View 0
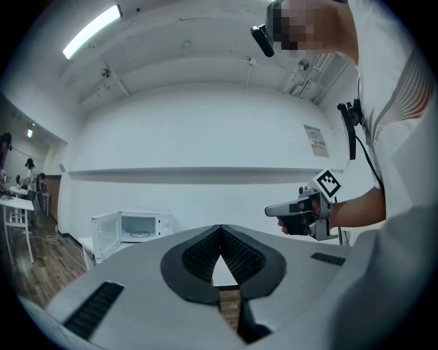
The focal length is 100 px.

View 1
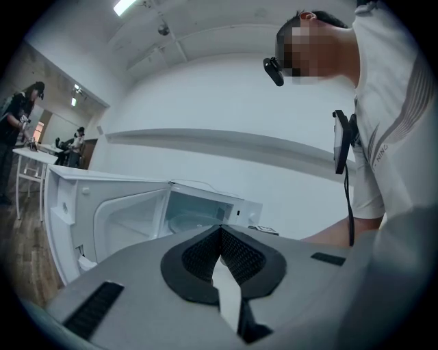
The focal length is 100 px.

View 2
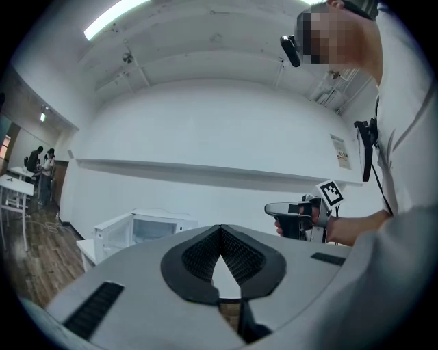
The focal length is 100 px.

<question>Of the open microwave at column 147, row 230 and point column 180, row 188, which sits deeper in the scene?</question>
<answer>Looks like point column 180, row 188.</answer>
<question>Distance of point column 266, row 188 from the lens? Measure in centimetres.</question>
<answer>Point column 266, row 188 sits about 104.7 cm away.</answer>
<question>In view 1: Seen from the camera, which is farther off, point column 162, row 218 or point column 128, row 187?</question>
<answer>It would be point column 162, row 218.</answer>
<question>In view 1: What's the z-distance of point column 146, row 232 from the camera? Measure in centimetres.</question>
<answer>That's 24.4 cm.</answer>
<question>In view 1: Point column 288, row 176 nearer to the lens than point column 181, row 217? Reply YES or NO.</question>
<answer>NO</answer>
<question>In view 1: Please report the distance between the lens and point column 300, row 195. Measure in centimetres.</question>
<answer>It's about 69.5 cm away.</answer>
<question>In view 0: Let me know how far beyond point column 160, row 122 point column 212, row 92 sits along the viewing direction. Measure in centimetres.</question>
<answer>17.9 cm more distance.</answer>
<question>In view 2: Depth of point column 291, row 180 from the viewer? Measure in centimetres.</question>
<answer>106.9 cm, roughly.</answer>
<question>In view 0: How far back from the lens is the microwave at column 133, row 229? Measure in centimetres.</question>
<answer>The microwave at column 133, row 229 sits about 77.0 cm away.</answer>
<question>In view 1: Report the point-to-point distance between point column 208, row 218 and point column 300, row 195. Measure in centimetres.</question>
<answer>I'd say 72.6 cm.</answer>
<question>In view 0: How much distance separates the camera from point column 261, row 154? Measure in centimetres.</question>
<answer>It's about 112.7 cm away.</answer>
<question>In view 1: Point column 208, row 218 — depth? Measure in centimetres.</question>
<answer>64.4 cm or so.</answer>
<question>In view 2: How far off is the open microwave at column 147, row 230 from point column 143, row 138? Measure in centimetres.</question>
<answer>Best guess: 102.1 cm.</answer>
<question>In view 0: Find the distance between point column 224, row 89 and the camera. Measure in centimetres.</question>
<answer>Its depth is about 140.8 cm.</answer>
